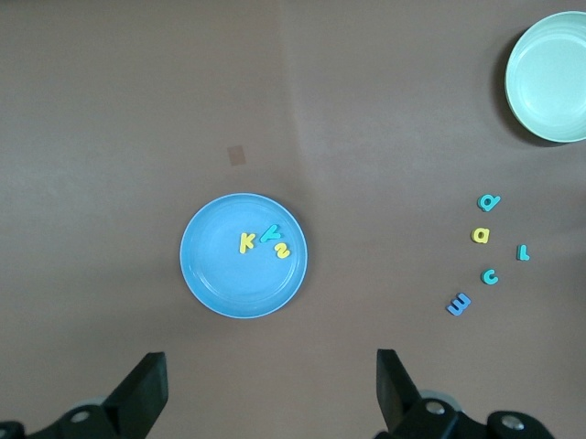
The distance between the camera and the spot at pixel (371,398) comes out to six hundred two millimetres.
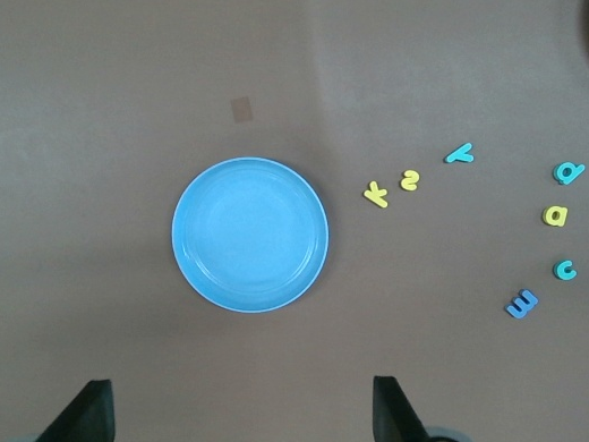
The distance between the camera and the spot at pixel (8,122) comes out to five hundred fifty-four millimetres.
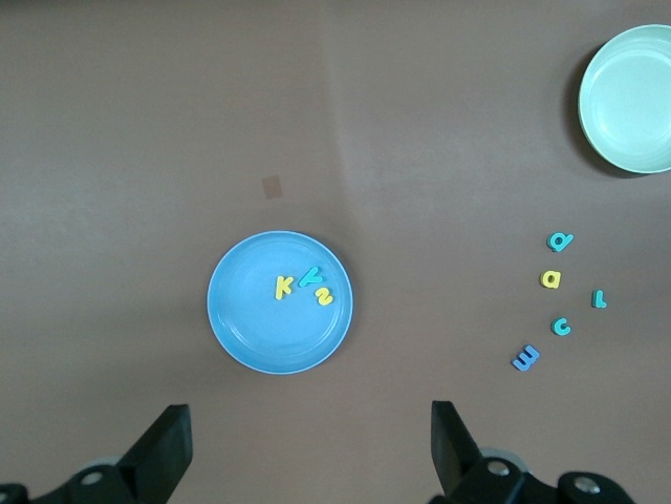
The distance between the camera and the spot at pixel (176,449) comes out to one hundred thirty-seven millimetres.
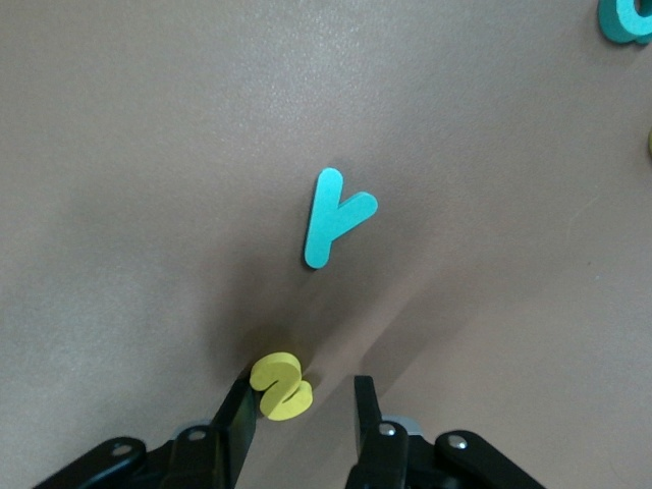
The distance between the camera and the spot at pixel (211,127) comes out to one hundred thirty-two millimetres.
